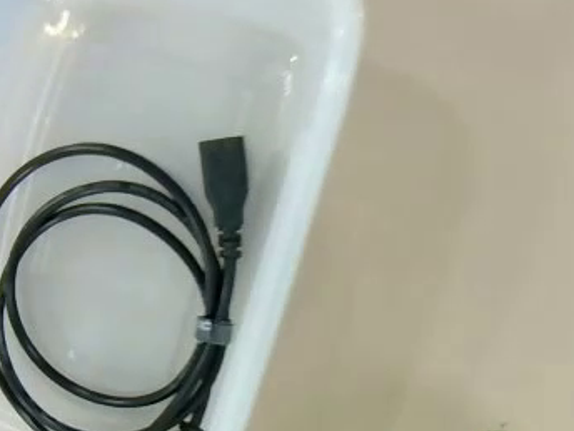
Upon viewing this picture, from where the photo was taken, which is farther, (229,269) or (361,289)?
(361,289)

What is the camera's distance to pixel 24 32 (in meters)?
0.314

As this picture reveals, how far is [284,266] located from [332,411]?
0.481ft

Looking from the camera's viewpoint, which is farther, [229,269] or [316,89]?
[229,269]

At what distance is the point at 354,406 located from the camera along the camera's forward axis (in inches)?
13.32

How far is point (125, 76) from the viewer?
32.5cm

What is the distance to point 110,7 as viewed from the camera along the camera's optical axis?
0.313 m

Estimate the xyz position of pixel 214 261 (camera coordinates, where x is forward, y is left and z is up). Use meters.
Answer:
(0.310, 0.038, -0.023)

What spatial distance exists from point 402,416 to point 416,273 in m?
0.086

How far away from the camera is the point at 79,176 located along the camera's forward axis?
0.327 metres

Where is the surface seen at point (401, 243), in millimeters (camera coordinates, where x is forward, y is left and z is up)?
(332, -63, -15)

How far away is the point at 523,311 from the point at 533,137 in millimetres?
100

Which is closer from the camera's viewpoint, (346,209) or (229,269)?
(229,269)

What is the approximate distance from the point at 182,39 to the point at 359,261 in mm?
157

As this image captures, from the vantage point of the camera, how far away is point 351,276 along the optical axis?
0.335m

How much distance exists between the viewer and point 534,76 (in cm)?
32.3

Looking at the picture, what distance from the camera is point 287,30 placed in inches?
12.44

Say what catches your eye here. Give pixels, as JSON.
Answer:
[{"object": "clear plastic bin", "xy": [329, 69]}]
